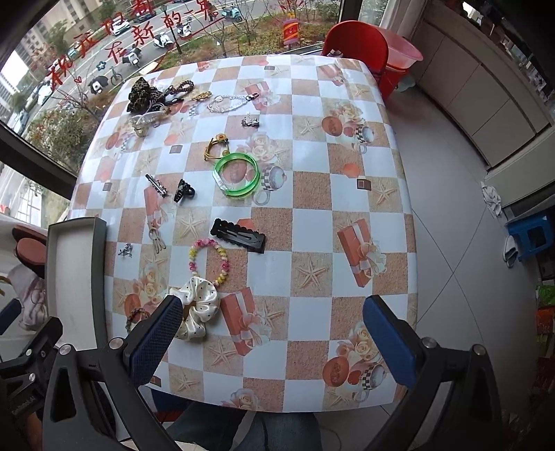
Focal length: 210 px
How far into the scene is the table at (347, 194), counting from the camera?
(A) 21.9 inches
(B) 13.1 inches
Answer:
B
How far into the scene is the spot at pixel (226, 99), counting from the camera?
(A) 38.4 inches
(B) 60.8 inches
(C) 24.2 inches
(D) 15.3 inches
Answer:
D
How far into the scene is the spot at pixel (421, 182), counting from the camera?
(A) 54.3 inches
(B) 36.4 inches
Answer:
B
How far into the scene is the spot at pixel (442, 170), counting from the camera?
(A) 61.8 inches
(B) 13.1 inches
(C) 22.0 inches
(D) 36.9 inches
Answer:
D
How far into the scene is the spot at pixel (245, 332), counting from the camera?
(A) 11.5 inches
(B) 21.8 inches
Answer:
A
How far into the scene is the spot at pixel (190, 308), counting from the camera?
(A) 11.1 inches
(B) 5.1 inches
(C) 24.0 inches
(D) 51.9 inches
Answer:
A
